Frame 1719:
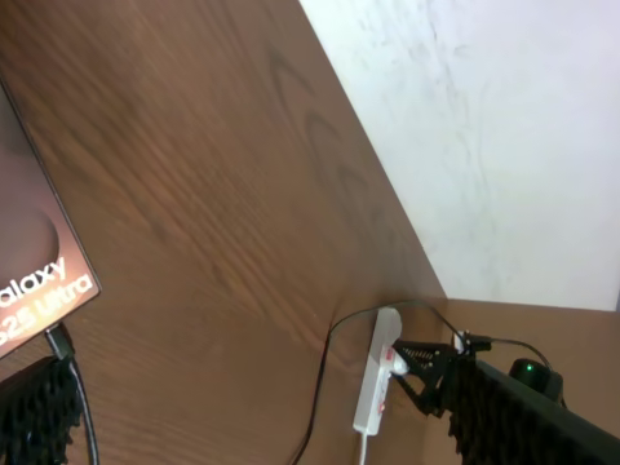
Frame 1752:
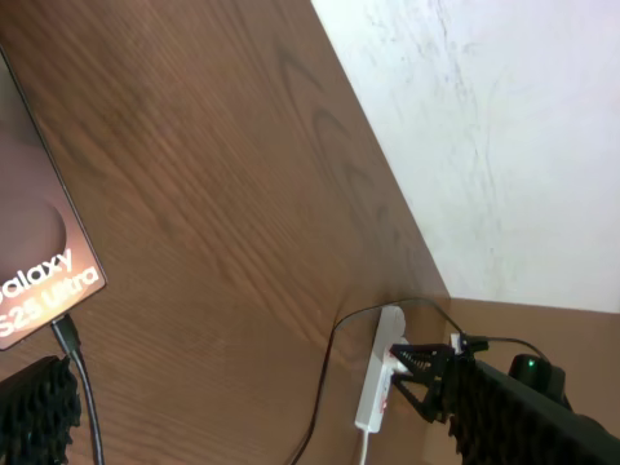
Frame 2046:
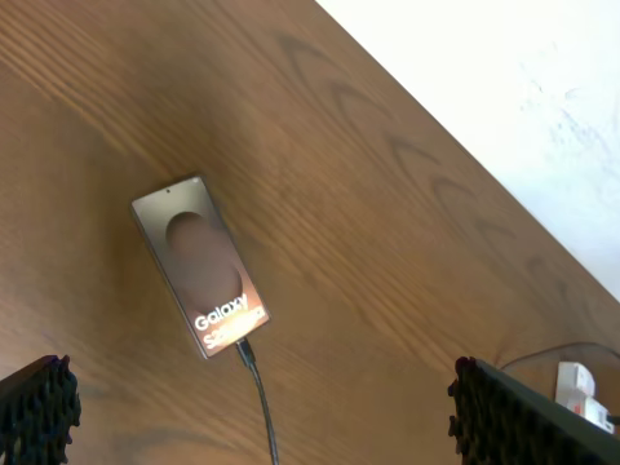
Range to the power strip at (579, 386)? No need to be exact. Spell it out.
Sixty-seven centimetres.
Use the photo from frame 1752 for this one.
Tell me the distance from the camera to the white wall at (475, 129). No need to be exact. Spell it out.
Sixty-three centimetres.
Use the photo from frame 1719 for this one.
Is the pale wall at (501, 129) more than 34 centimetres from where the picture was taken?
Yes.
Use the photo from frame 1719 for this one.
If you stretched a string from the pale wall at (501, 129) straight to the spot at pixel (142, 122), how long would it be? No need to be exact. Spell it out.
Fifty centimetres.
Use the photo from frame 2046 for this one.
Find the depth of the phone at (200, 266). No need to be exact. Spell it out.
Thirty-nine centimetres.
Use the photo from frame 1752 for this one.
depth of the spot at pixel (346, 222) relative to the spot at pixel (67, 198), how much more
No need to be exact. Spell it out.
Thirty-six centimetres.
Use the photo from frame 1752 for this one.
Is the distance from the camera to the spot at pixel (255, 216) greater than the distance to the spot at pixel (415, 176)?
No.
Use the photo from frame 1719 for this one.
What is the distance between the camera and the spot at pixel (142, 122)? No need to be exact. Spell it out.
Thirty-two centimetres.
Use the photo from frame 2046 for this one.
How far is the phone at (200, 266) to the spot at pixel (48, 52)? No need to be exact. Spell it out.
Twenty-four centimetres.
